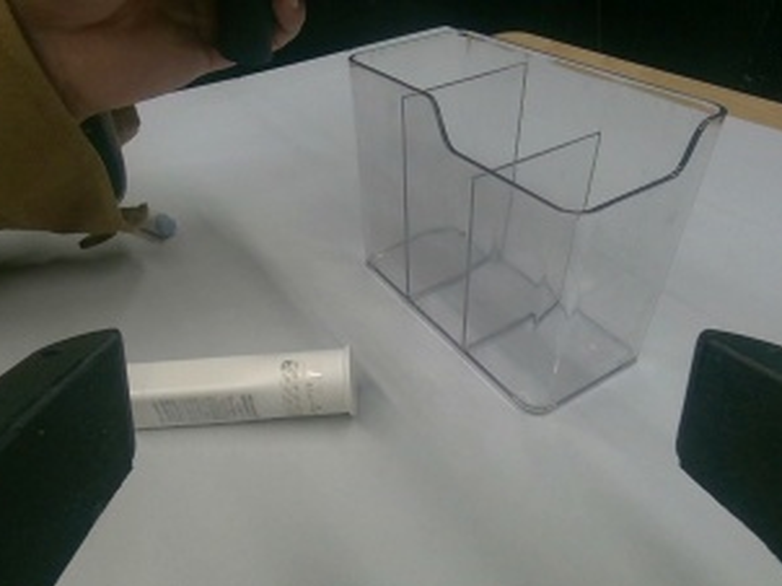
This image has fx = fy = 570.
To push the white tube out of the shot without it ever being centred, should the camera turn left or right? Right.
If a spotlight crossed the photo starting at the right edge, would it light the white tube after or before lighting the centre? After.
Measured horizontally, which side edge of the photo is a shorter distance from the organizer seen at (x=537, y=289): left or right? Right.
